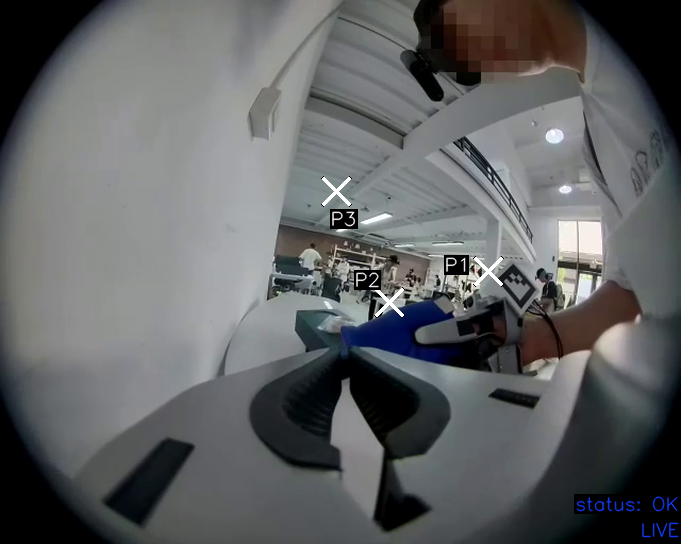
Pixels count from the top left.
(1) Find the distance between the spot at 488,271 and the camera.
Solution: 2.32 m
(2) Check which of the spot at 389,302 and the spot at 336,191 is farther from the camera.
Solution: The spot at 336,191
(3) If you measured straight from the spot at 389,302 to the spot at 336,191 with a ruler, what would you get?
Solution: 2.45 m
